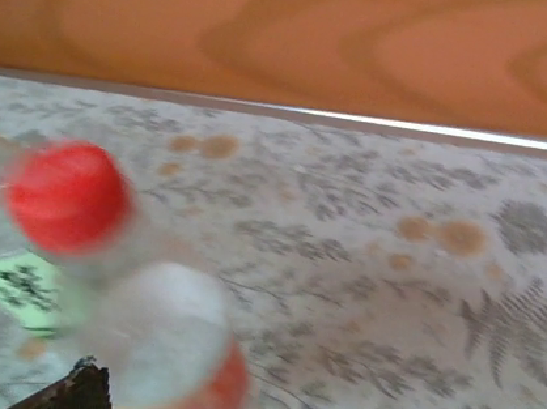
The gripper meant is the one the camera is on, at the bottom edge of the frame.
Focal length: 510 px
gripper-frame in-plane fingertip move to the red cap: 7.4 centimetres left, 1.7 centimetres up
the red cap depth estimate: 13.4 centimetres
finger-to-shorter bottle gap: 9.6 centimetres
